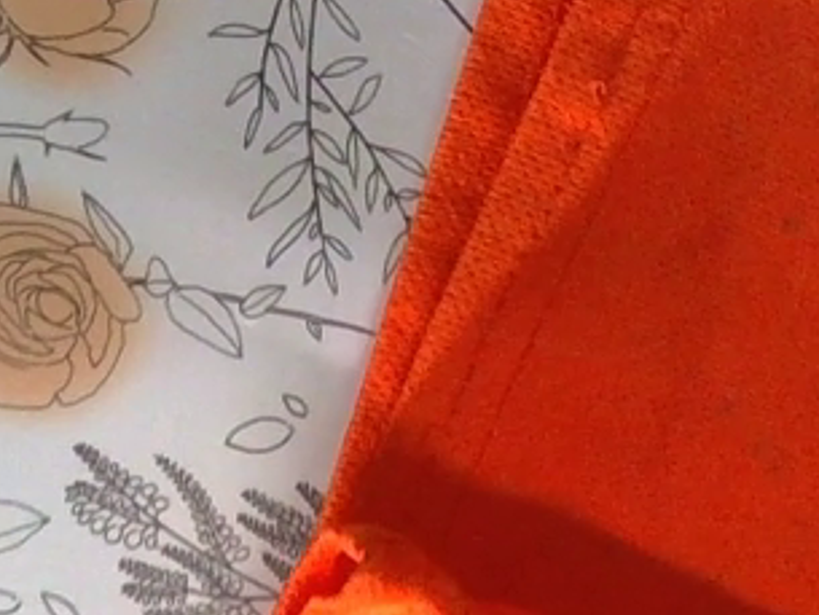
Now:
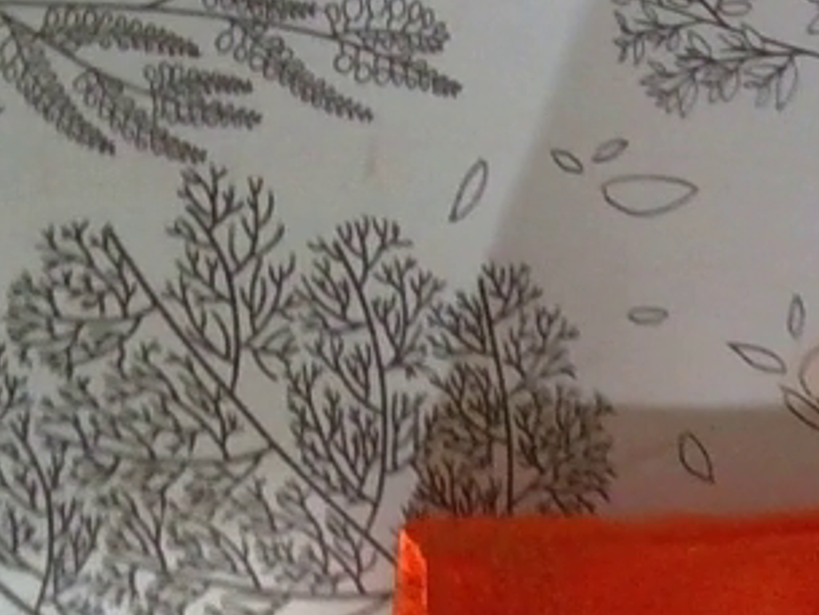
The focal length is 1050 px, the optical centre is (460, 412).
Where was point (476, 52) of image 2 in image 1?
out of view
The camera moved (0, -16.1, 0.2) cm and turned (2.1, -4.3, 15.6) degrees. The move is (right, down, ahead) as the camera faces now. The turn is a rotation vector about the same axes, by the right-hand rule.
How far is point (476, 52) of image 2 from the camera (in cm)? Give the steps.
In image 1: out of view, so can't triangulate
Depth by eye ≈ 11.6 cm
